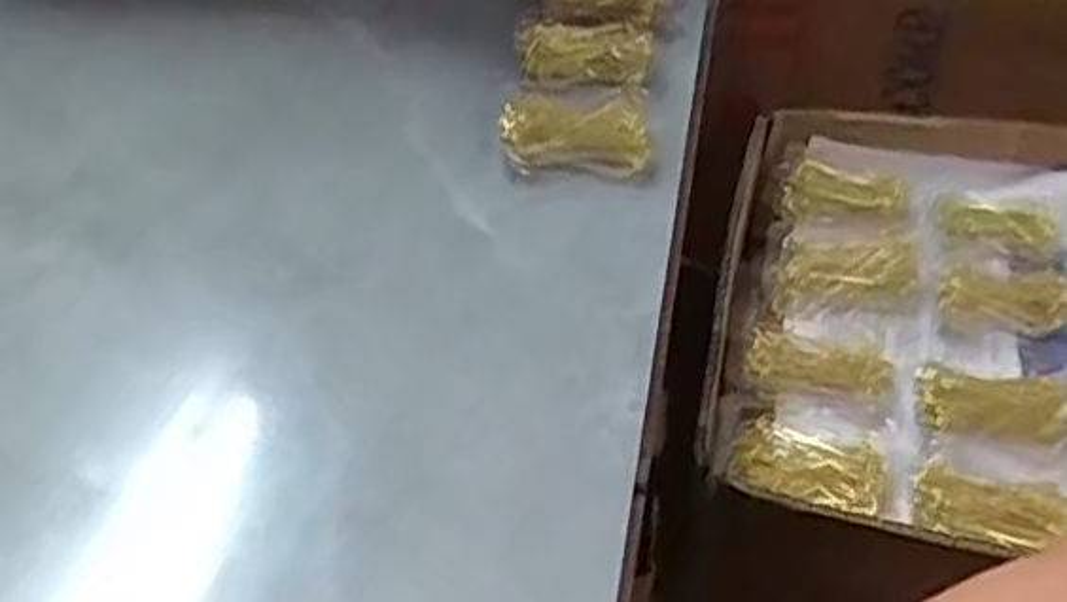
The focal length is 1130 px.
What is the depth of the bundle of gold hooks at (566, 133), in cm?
53.0
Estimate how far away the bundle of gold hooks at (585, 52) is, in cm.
60.2
